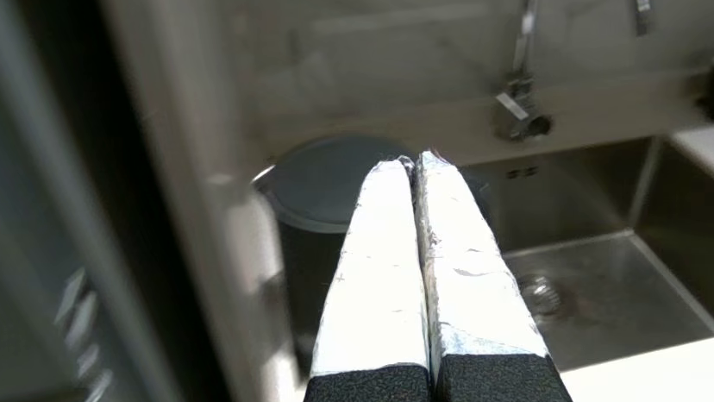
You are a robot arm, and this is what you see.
The image puts the sink located at column 679, row 269 at a depth of 36.7 in.
Between the sink located at column 679, row 269 and the spot at column 314, row 110, the distance is 26.2 in.
The distance of the spot at column 599, row 100 from the spot at column 674, row 83 is about 6.2 in.
The image puts the spot at column 243, row 386 at a depth of 12.2 in.
Depth-wise, of the spot at column 674, row 83 and the spot at column 314, row 110, the nearer is the spot at column 314, row 110.
Relative to the camera, the spot at column 599, row 100 sits at a depth of 38.4 in.
